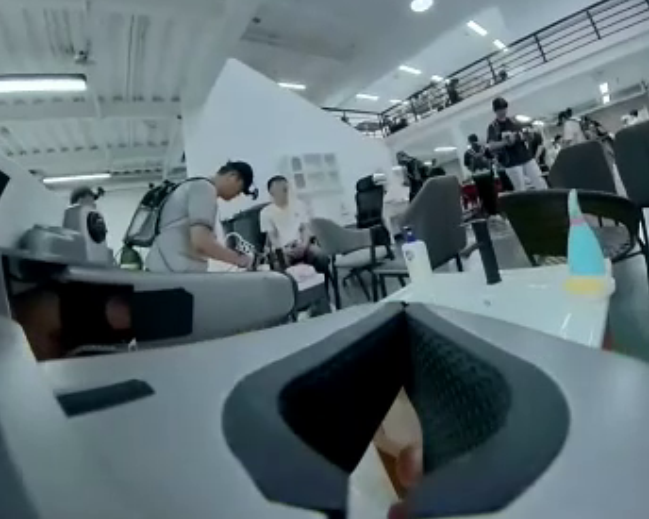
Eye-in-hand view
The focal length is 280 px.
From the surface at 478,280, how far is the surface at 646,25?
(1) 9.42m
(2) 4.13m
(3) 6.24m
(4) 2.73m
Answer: (3) 6.24m
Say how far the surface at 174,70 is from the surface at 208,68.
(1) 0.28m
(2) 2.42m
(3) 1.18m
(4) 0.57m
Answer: (4) 0.57m
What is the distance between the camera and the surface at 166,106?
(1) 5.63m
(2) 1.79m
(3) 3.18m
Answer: (3) 3.18m
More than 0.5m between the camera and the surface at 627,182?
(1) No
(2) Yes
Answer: (2) Yes
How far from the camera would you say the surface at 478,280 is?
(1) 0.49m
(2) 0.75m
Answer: (2) 0.75m
